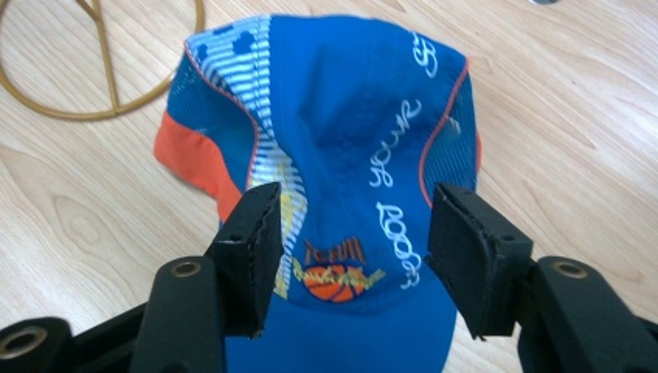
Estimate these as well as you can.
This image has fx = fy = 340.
**Does pixel column 95, row 190 appear closer to the camera than pixel column 204, row 296 in this picture? Reply YES or NO.**
NO

**What is the distance between the camera and pixel column 561, row 252? (Unit: metres)**
0.228 m

**Which is closer to the camera if you compare pixel column 325, row 257 and pixel column 497, row 350?**
Pixel column 325, row 257

**Pixel column 595, row 210 — depth? (Unit: metres)**
0.234 m

**distance from camera to pixel column 502, row 207? (Unit: metres)**
0.234 m

